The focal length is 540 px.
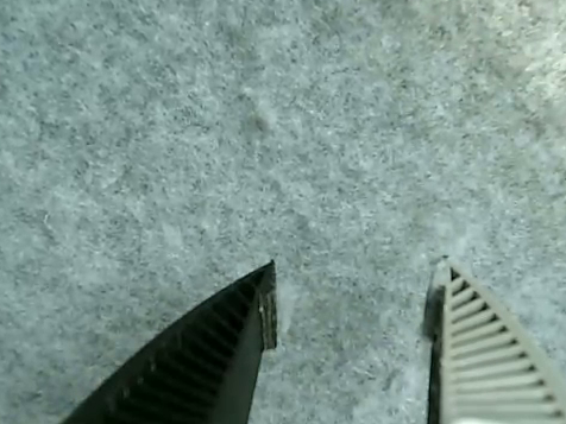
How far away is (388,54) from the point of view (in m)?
0.134

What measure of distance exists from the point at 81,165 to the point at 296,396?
3.80 inches

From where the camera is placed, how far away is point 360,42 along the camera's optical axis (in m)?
0.133

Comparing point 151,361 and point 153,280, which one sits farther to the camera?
point 153,280

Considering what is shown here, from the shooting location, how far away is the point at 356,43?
0.133 metres

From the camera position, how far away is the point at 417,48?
133mm

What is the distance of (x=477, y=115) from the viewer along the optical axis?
0.139 metres

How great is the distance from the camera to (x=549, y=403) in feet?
0.264

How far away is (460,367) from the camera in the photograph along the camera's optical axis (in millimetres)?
90

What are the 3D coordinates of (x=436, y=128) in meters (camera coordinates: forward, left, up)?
(0.140, -0.041, 0.022)

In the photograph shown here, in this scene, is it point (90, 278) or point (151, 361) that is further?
point (90, 278)

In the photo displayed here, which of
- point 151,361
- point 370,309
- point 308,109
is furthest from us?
point 370,309

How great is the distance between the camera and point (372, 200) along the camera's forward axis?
14.8 cm

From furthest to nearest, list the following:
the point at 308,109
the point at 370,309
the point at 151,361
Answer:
the point at 370,309 → the point at 308,109 → the point at 151,361

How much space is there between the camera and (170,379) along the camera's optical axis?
0.095 m

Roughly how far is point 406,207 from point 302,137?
0.035m

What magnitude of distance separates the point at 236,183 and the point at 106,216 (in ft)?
0.123

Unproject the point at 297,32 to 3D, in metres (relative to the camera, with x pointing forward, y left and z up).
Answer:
(0.132, -0.004, 0.044)

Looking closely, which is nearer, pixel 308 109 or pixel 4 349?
pixel 308 109

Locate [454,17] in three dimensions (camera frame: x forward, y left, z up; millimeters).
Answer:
(131, -42, 48)

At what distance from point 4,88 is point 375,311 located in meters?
0.118

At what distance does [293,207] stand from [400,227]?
1.22 inches

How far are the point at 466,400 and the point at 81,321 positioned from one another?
0.392ft
